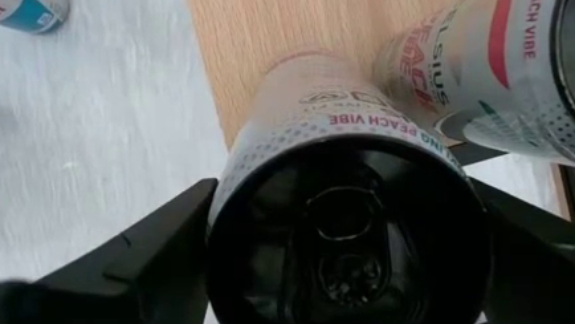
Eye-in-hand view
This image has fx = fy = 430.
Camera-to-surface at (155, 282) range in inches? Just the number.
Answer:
2.6
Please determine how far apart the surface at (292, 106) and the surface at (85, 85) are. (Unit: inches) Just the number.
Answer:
12.7
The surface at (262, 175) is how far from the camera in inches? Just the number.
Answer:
3.3
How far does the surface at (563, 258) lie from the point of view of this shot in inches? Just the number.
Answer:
2.7
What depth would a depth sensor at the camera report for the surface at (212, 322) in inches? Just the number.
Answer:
15.8
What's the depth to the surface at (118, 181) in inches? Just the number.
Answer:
15.2
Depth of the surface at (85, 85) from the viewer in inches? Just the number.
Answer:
14.7
